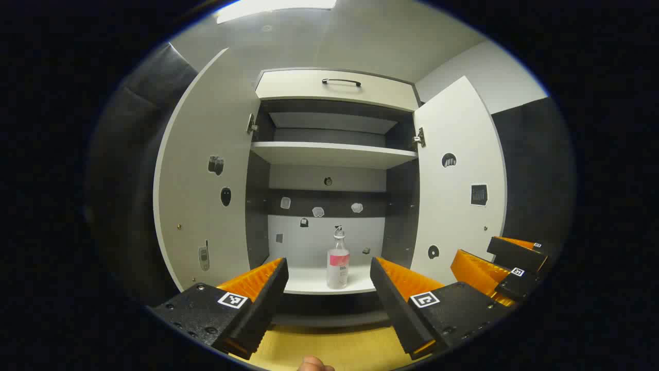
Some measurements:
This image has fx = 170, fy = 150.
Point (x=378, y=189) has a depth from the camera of 26.7 in.
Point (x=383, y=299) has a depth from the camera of 3.7 in.
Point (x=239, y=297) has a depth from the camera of 2.5 in.
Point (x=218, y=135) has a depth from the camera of 9.4 in.
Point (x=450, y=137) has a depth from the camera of 11.5 in.
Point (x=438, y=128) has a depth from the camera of 13.0 in.
